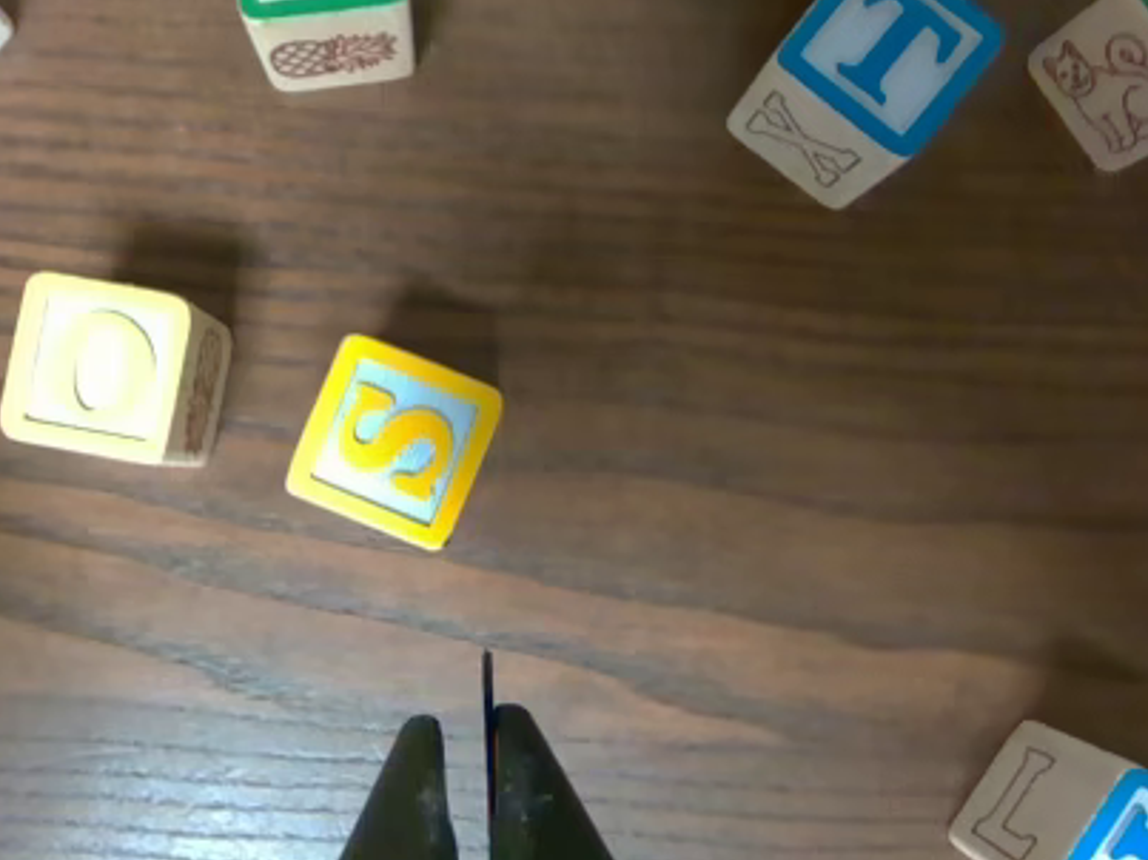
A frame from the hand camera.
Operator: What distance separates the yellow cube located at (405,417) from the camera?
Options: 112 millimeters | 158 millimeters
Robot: 158 millimeters
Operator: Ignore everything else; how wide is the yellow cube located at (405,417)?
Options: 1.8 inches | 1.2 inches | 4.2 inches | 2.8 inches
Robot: 1.2 inches
